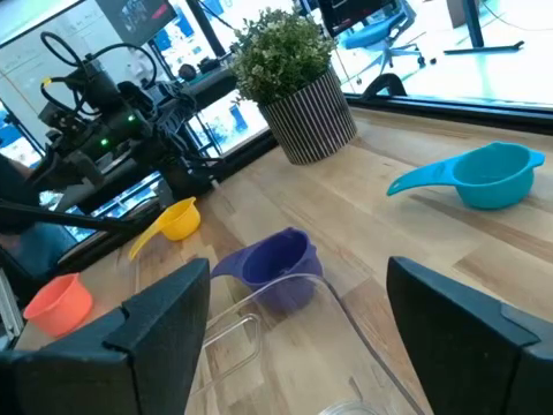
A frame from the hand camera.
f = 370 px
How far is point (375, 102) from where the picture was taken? 674 mm.
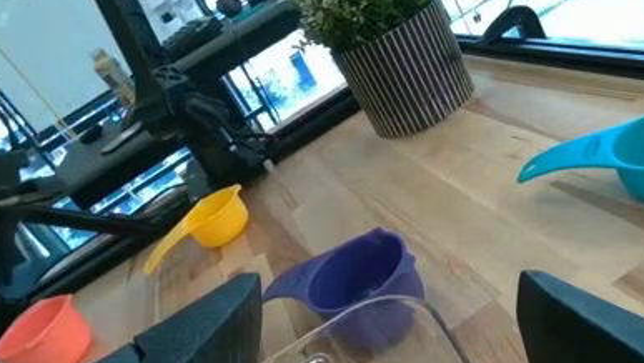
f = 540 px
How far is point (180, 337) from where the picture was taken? 75 mm.
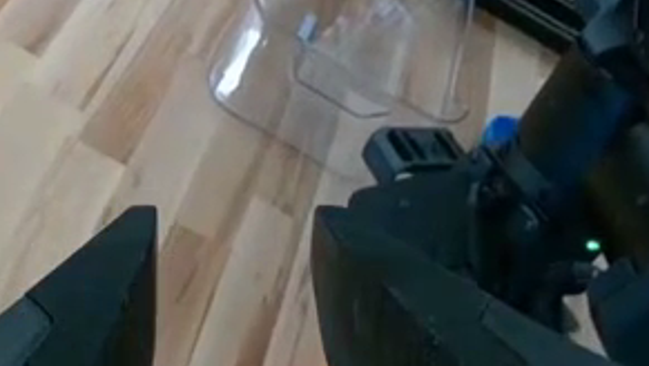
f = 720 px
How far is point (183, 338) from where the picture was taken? 443 mm.
